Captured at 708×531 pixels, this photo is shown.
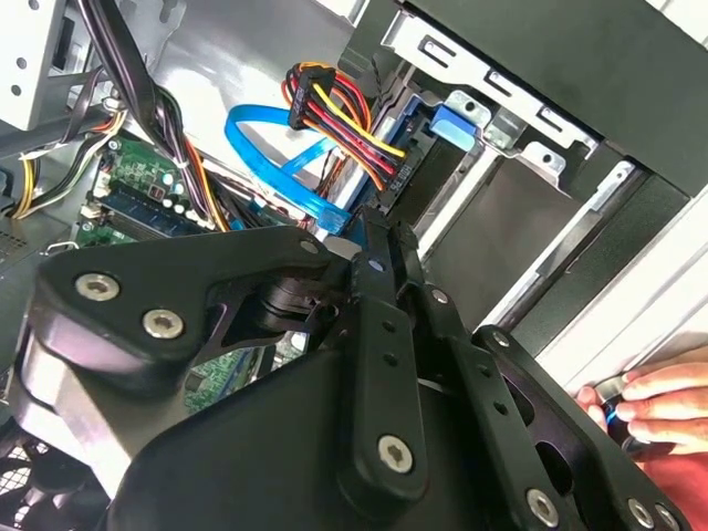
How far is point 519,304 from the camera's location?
0.181 m

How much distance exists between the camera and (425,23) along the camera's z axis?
0.136 metres

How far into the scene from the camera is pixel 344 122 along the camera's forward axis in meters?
0.166

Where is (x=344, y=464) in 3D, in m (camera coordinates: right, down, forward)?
(-0.001, 0.030, 0.064)

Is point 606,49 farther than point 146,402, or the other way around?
point 606,49

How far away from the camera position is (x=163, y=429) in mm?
68

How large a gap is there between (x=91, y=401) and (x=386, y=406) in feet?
0.151

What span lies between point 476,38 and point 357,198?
7.7 cm

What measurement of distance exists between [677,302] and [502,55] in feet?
1.154

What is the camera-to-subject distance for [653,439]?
1.204 ft

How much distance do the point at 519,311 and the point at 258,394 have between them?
13.7 centimetres

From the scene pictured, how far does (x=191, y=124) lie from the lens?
0.320m

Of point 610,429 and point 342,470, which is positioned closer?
point 342,470

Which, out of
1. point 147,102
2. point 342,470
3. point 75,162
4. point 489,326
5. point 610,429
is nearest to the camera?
point 342,470

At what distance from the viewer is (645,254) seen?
358mm

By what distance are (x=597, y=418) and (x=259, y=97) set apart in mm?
398

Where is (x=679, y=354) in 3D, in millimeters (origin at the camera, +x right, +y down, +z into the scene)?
(304, 86, 402)

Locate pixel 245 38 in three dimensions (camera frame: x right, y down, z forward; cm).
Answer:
(-7.2, -15.0, 29.1)

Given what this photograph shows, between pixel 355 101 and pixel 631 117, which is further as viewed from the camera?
pixel 355 101

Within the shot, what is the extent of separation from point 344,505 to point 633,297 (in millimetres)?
398

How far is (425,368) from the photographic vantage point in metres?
0.111

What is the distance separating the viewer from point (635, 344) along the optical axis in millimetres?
398

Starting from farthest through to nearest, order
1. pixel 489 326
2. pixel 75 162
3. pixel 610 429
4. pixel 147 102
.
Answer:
pixel 610 429, pixel 75 162, pixel 147 102, pixel 489 326
